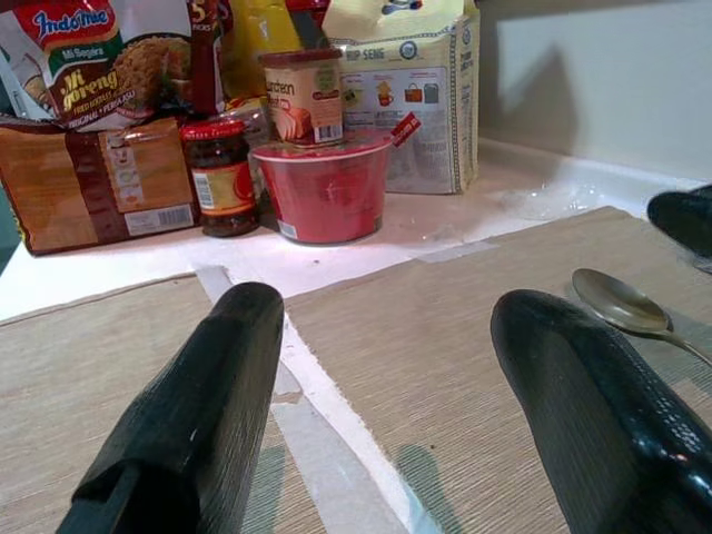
Operator: Out of point (161, 246) and point (337, 159), which is closer in?
Robot: point (337, 159)
Operator: farther from camera: point (416, 105) than point (303, 319)? Reply YES or NO.
Robot: YES
Operator: How far would I have to move to get from the crinkled noodle packet located at (94, 56) to point (416, 105) in a straight line?
Robot: 313 mm
Operator: Which is farther out, the crinkled noodle packet located at (94, 56) or point (358, 119)?
Robot: point (358, 119)
Operator: Where along the depth axis is point (477, 303), counting from the camera?
Robot: 308 mm
Operator: Give the depth of point (94, 412) relative to the camera.
Robot: 239 mm
Operator: Let me check the distance from point (337, 159) to point (94, 412).
Robot: 253 mm
